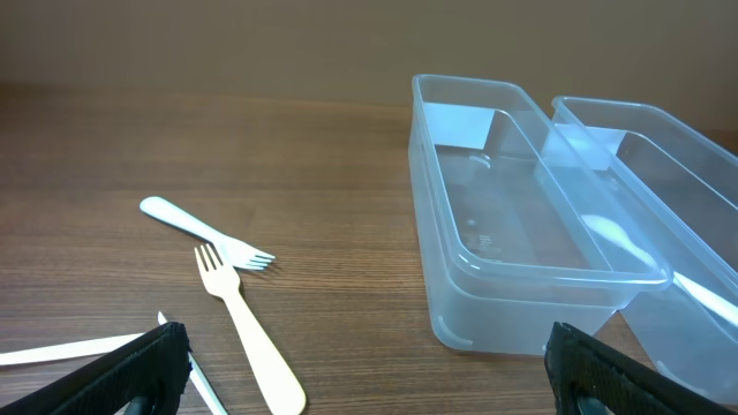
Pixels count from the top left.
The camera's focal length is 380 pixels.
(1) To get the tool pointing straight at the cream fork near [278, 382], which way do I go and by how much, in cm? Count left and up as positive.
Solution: [5.8, -13.4]
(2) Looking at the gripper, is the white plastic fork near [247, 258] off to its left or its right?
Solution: left
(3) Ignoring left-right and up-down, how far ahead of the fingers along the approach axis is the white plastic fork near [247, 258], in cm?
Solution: 19.7
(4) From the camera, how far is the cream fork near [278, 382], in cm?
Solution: 24.0
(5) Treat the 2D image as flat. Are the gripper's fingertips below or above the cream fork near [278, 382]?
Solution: above
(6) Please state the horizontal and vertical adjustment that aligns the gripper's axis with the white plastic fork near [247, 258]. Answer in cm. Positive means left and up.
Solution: [10.4, -10.7]
